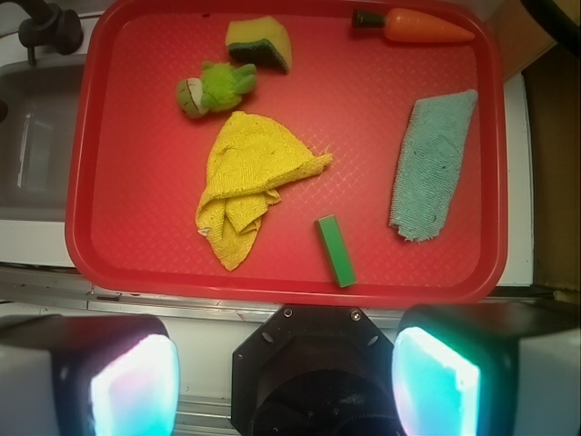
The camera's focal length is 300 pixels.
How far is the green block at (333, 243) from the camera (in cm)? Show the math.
True size ≈ 6.1 cm
Edge pixels: (325, 217), (348, 286)
Apparent size = √((348 − 325)² + (286 − 217)²) = 73 px
Depth = focal length × true size ÷ apparent size = 300 × 6.1 ÷ 73 = 25.1 cm
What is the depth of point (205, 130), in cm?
29.5
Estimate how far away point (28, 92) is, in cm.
32.2
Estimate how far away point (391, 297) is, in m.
0.26
